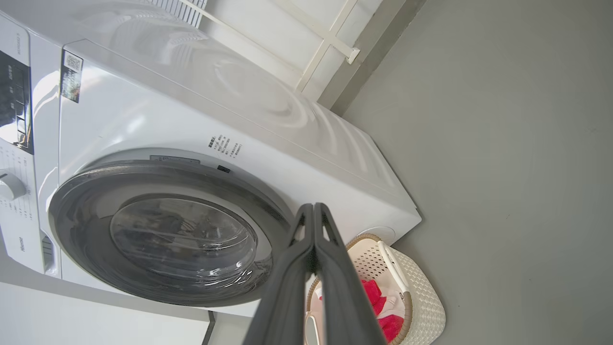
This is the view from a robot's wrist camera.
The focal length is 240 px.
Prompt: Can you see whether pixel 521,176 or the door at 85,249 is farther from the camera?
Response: the door at 85,249

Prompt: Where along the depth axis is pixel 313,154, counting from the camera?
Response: 44.8 centimetres

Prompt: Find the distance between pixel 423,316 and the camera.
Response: 35.8 centimetres

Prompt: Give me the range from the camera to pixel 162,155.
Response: 36.7 centimetres

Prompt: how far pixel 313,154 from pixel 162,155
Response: 25.6 centimetres

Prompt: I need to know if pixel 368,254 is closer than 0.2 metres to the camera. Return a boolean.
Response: false

